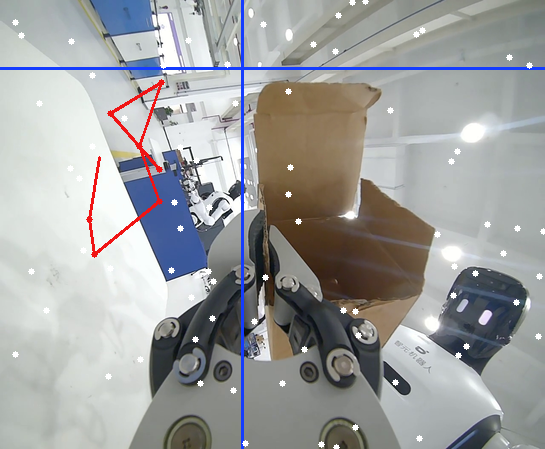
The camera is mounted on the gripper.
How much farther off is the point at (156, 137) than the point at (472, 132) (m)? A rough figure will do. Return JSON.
{"result_m": 2.7}
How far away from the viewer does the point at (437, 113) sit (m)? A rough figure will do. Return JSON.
{"result_m": 3.3}
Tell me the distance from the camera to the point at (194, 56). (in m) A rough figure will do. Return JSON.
{"result_m": 5.6}
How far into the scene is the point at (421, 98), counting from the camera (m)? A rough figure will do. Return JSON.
{"result_m": 3.4}
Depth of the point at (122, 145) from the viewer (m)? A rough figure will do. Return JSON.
{"result_m": 3.0}
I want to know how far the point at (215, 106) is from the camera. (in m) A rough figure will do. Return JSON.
{"result_m": 6.7}
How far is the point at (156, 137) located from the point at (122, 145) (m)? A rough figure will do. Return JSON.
{"result_m": 3.1}
